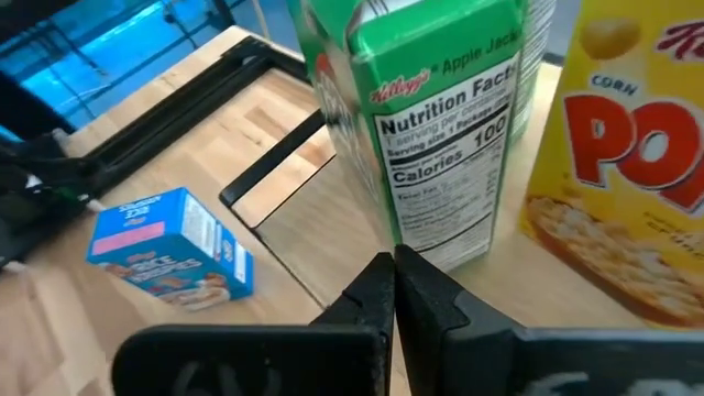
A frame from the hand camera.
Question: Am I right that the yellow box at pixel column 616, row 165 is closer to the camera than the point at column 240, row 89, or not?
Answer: Yep

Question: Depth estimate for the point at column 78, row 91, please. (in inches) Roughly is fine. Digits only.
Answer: 96

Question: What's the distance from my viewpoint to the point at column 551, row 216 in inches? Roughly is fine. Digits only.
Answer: 5

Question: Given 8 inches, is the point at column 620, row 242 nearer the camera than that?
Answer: Yep

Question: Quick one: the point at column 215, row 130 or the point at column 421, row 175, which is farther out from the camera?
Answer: point at column 215, row 130

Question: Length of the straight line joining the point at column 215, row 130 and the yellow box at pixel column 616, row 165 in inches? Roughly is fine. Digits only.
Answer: 19

